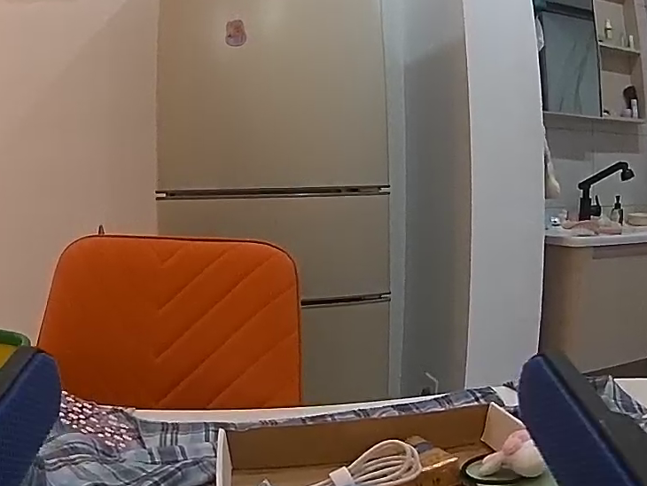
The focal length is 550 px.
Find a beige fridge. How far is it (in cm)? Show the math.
Pixel: (270, 98)
Endpoints: (158, 134), (385, 131)
Span in the image = √((385 − 158)² + (134 − 131)²) = 227 px
Physical span ≈ 51.5 cm
Distance from the camera = focal length × physical span / span in the image = 550 × 51.5 / 227 = 124.8 cm
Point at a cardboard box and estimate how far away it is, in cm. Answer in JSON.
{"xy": [285, 455], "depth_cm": 41.5}
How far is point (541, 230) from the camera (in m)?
1.389
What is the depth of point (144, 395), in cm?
63.4
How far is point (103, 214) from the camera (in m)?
1.620
